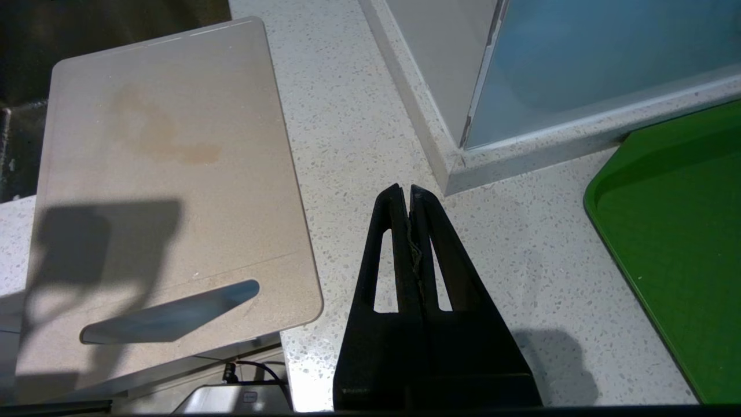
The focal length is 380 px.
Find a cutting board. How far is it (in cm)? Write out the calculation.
Pixel: (168, 174)
Endpoints: (32, 234), (296, 177)
Apparent size = √((296 − 32)² + (234 − 177)²) = 270 px
Real size ≈ 27.4 cm
Distance from the camera = focal length × real size / apparent size = 380 × 27.4 / 270 = 38.6 cm
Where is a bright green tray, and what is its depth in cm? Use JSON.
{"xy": [677, 243], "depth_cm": 33.9}
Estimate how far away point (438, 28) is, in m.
0.30
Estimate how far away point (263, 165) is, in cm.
39.8
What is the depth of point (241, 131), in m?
0.42
